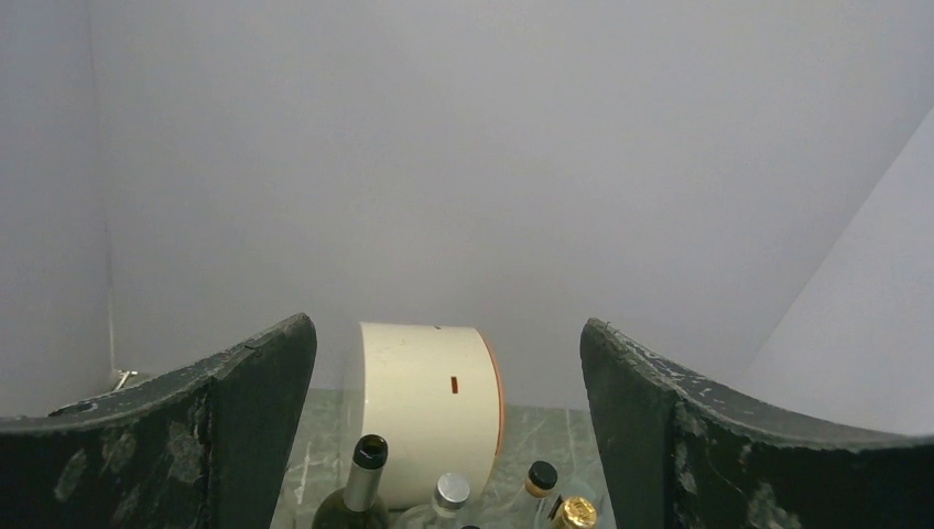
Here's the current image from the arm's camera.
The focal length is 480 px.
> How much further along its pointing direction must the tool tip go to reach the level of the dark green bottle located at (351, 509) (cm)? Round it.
2
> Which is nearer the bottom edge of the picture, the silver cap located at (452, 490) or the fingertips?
the silver cap located at (452, 490)
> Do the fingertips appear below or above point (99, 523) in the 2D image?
above
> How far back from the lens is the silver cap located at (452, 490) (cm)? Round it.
45
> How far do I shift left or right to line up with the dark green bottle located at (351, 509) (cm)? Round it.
10 left
